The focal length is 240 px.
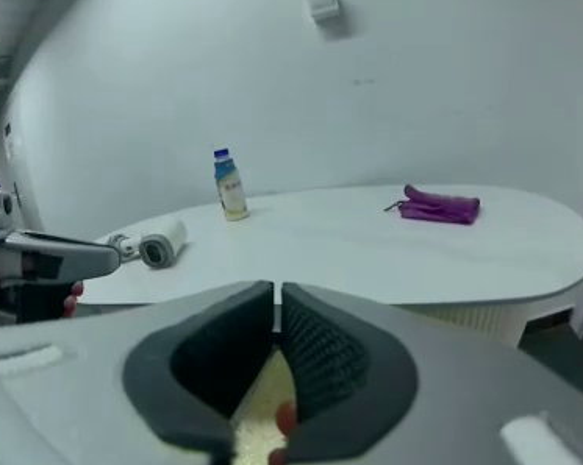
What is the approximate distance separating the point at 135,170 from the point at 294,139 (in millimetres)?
829

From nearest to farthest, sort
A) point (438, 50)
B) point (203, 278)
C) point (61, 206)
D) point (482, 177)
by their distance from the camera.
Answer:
point (203, 278) < point (438, 50) < point (482, 177) < point (61, 206)

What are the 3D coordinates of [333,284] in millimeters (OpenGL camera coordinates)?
(60, -76, -348)

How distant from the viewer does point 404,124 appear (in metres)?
0.633

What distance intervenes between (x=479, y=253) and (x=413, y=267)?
106mm

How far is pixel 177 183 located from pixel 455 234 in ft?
3.308

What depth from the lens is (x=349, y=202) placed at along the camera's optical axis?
25.22 inches

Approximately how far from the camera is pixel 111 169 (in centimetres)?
106.2

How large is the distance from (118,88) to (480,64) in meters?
1.510

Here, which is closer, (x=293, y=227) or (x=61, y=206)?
(x=293, y=227)

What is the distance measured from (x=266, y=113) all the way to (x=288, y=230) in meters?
0.446

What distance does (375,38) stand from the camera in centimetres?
53.2

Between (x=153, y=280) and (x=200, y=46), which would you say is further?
(x=200, y=46)

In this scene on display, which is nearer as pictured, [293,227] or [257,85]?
[293,227]

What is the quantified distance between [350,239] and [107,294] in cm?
47.8

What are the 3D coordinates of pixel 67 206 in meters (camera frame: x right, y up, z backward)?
(-1.723, 0.084, -1.414)

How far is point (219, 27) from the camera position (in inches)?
24.39

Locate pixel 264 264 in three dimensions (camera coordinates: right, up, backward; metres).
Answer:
(-0.047, -0.058, -0.432)

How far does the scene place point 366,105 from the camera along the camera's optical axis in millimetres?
638

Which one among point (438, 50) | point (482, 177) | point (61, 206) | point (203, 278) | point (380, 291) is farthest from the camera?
point (61, 206)

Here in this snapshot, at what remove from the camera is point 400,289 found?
30.7 cm

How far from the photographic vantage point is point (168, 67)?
73.5 centimetres

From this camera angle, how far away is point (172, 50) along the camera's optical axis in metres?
0.697
